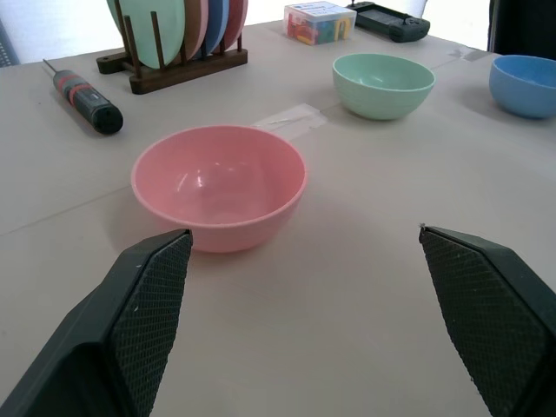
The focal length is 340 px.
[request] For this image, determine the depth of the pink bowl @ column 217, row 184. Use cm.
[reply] 31.6
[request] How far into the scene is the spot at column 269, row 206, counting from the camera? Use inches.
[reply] 11.8
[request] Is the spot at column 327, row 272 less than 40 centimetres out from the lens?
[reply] yes
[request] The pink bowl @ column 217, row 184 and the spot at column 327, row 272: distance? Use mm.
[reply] 130
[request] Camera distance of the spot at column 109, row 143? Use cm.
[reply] 38.0
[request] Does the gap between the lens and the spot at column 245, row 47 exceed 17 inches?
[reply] yes
